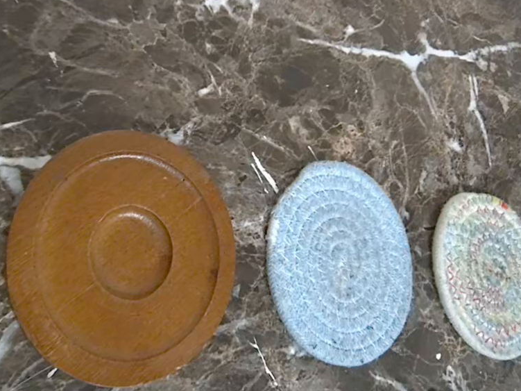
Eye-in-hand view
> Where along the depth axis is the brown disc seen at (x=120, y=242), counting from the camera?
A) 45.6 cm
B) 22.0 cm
B
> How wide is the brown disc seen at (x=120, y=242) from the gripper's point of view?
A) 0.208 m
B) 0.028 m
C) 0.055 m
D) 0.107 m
D
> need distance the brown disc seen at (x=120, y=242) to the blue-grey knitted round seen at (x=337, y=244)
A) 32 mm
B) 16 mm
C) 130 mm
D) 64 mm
C
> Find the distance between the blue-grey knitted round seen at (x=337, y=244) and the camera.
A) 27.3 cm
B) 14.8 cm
A
